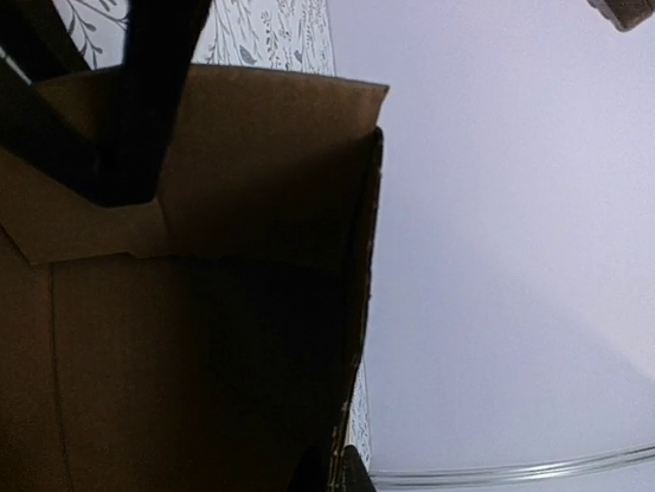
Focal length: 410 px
The surface at (248, 192) lies at roughly 10.1cm from the camera.
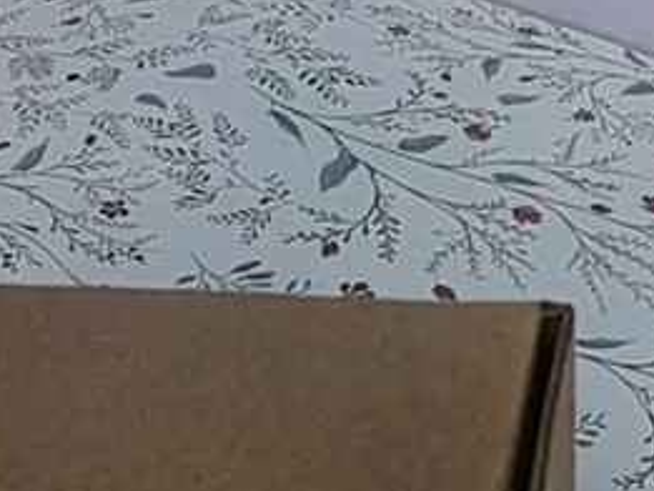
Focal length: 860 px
The surface at (284, 46) lies at roughly 54.0cm from the camera.
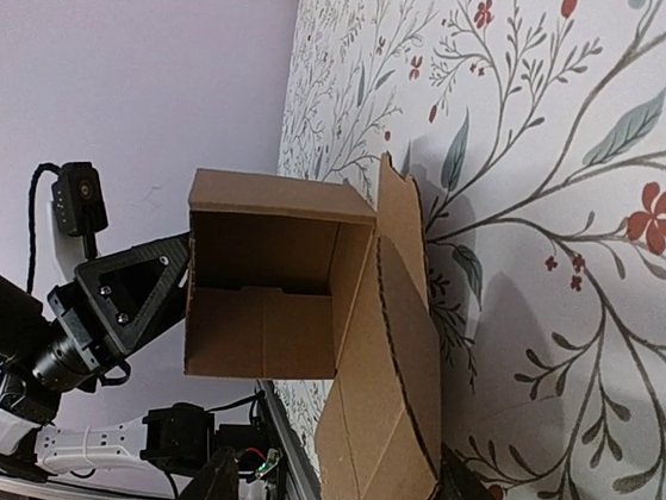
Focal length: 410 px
The surface at (198, 429) lies at roughly 43.9cm from the camera.
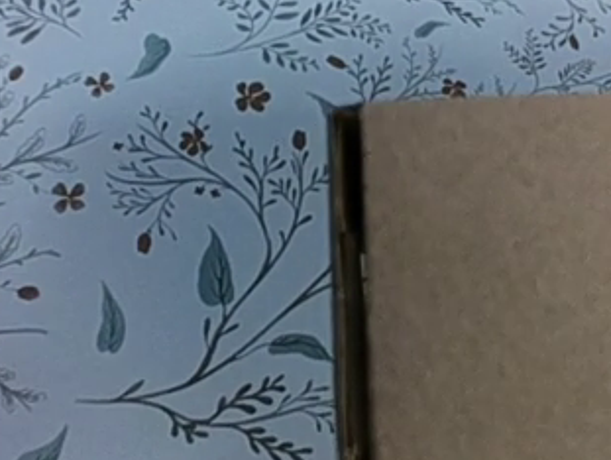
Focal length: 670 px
The surface at (303, 258) lies at roughly 27.3cm from the camera.
